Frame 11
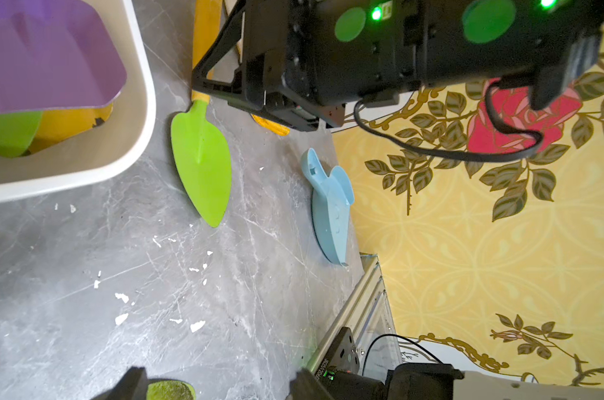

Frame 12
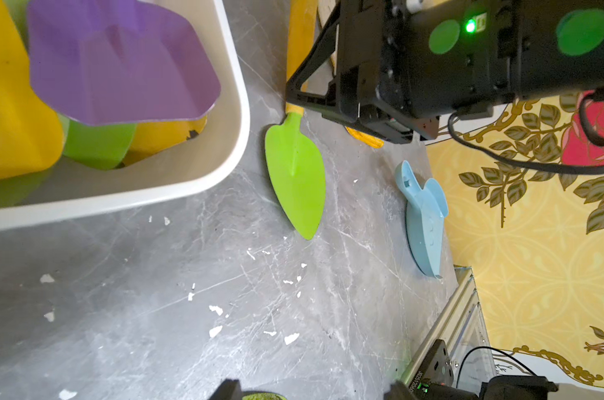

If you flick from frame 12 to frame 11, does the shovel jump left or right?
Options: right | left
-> left
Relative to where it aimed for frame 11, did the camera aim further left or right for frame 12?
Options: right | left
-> left
